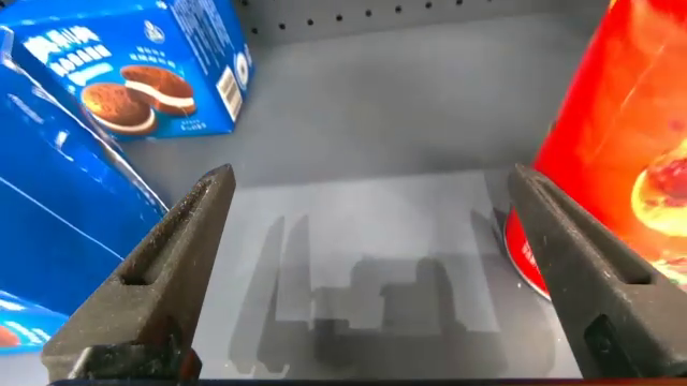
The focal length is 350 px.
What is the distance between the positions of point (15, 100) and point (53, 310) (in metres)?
0.073

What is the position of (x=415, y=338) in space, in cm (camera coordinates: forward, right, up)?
(14.8, 3.0, -6.0)

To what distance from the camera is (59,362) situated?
6.1cm

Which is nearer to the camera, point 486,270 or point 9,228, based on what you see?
point 9,228

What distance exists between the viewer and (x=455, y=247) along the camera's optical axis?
171mm

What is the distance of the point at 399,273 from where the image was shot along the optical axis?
167 millimetres

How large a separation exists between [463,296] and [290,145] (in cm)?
13.9

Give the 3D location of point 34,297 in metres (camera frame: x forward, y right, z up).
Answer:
(0.118, -0.106, -0.034)

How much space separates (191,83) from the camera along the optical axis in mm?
209

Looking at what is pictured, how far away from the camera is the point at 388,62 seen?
269 millimetres

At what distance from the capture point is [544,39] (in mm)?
264

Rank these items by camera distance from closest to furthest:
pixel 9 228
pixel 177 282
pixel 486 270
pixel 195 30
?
1. pixel 177 282
2. pixel 9 228
3. pixel 486 270
4. pixel 195 30

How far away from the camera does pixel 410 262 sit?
0.170 meters

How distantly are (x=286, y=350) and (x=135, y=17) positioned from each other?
17.8 cm

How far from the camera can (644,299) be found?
74mm

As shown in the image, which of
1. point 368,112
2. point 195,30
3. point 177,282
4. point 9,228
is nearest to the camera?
point 177,282

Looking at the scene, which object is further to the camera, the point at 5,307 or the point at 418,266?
the point at 418,266

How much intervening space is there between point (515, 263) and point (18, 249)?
190 millimetres

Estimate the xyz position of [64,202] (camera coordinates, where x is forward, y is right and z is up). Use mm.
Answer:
(128, -104, -2)

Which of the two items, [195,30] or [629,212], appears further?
[195,30]

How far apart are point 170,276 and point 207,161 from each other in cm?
16.6

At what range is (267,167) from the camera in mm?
220
